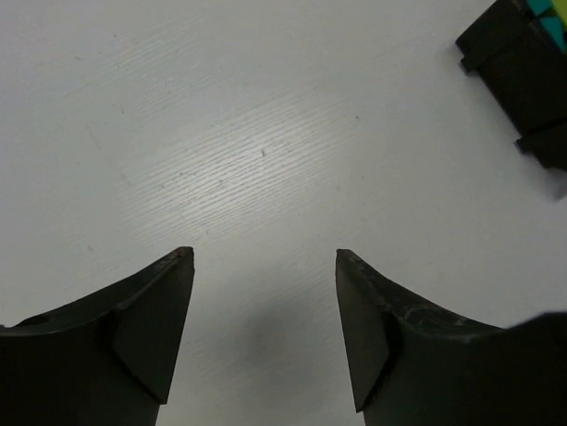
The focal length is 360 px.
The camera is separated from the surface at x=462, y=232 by 32.9cm.
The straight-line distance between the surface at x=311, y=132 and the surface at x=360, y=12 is 12.2cm.
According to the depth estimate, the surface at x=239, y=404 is 30.1cm from the camera.
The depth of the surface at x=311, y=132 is 32.1cm.
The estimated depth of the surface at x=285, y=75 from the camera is 32.2cm.
